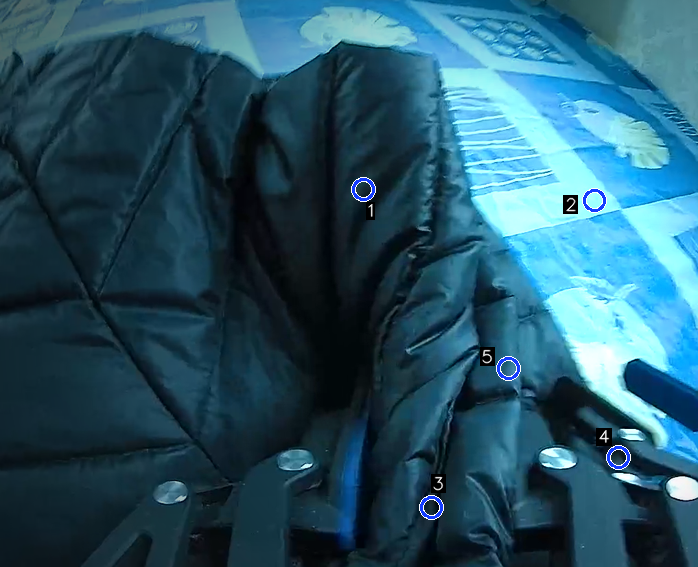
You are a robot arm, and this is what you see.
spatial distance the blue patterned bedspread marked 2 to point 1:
27.4 centimeters
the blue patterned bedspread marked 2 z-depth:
31.3 centimeters
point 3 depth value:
7.9 centimeters
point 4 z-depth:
10.3 centimeters
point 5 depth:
10.1 centimeters
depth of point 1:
13.4 centimeters
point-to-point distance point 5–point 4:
5.2 centimeters
